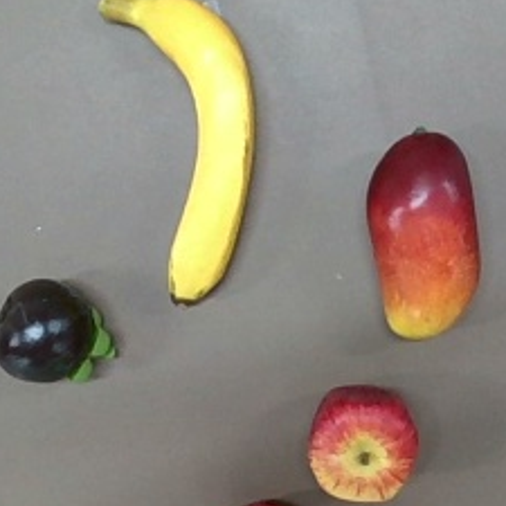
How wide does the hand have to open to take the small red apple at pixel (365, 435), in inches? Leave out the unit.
2.5
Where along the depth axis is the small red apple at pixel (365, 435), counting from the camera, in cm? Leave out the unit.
50.5
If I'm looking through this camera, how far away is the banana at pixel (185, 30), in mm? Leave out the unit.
506
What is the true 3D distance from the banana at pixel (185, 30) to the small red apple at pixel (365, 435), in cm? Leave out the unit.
25.7
